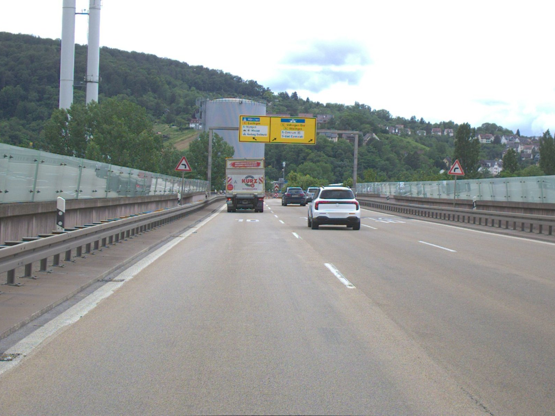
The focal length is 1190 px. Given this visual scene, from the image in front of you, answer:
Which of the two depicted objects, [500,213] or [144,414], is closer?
[144,414]

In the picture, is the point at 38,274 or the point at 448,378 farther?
the point at 38,274

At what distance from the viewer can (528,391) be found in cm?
920

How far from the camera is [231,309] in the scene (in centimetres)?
1530

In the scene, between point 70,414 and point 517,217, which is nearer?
point 70,414

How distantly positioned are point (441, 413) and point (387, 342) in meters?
3.82

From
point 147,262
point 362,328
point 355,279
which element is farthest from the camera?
point 147,262

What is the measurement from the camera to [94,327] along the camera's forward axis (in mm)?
13105

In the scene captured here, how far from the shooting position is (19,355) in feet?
35.5

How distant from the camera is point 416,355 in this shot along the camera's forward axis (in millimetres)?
11097

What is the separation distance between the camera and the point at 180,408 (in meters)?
8.29

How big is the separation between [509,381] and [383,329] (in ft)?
11.9

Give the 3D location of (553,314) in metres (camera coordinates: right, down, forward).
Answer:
(3.50, 1.34, 15.09)

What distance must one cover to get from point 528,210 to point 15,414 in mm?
42349

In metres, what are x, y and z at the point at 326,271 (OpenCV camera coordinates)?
(0.94, 1.20, 22.51)

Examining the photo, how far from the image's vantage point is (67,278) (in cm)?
1869

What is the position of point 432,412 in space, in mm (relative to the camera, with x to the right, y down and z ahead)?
(1075, 1413, 8269)

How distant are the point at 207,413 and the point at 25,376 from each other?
2.08 meters

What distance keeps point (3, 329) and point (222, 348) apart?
236 cm

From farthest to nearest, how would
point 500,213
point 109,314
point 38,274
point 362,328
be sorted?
point 500,213 → point 38,274 → point 109,314 → point 362,328

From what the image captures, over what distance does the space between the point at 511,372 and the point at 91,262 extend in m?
13.5

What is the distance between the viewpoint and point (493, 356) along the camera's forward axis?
11.1 meters

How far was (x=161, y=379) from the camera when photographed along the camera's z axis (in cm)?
953
